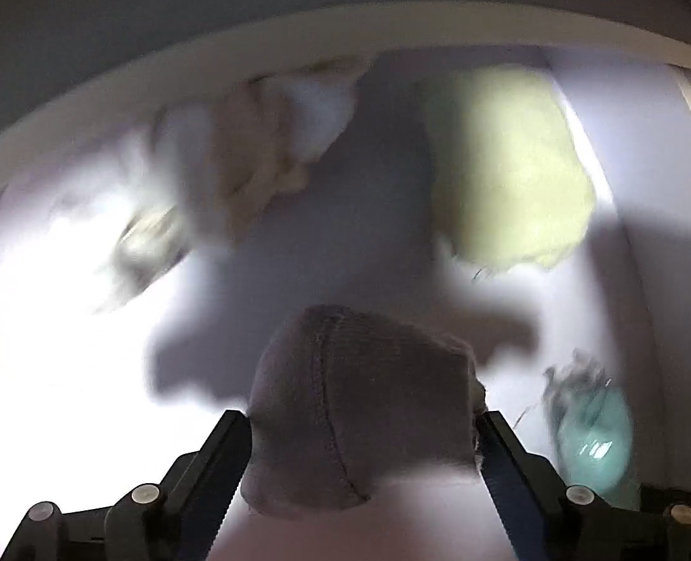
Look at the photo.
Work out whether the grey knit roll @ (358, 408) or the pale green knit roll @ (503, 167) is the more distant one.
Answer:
the pale green knit roll
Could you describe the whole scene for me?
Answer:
A black two-fingered gripper is around a bundle of greyish cloth with a visible seam. Other items lie on a pale surface with a raised rim, including a pale yellow-green bundle, a shiny teal item and some blurry whitish and beige fabric. Bright light on the left and deep shadows make parts of the view hard to make out.
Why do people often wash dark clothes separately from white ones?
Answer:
To keep dye from staining the whites.
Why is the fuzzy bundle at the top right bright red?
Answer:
It's actually pale yellow-green.
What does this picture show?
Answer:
It shows a black gripper at a seamed fabric bundle, with several other soft-looking items scattered on a pale, rimmed surface.
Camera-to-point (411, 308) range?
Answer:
15.1 centimeters
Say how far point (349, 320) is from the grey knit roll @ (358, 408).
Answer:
2.4 centimeters
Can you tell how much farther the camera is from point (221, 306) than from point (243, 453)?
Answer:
4.2 centimeters
